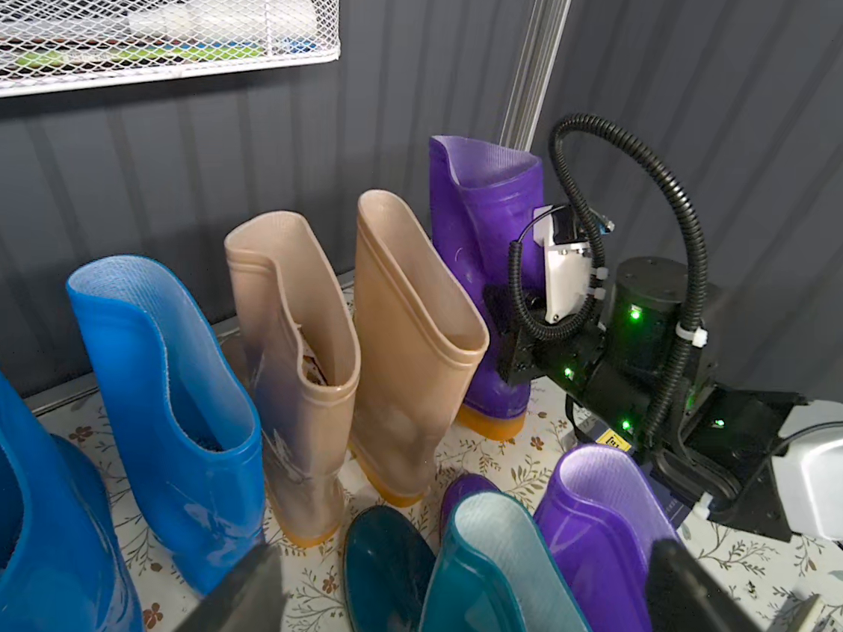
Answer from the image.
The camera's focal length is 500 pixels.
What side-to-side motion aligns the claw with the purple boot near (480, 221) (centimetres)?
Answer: 1.7 centimetres to the right
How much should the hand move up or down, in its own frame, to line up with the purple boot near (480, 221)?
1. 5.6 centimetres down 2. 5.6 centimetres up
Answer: 1. 5.6 centimetres down
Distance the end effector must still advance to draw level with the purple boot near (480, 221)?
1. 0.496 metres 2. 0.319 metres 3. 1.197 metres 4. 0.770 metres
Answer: 2. 0.319 metres
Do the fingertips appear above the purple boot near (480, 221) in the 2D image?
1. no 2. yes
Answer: 1. no
